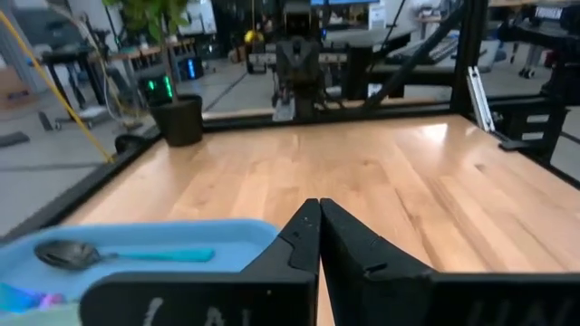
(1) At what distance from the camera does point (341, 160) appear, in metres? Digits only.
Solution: 0.526
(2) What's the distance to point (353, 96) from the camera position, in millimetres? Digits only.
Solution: 1043
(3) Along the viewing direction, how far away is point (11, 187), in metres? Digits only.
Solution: 2.493
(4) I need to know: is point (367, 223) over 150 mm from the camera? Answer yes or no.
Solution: Yes.
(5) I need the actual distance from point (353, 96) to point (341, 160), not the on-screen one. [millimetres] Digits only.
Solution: 584
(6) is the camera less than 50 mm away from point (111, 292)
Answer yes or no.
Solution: Yes.
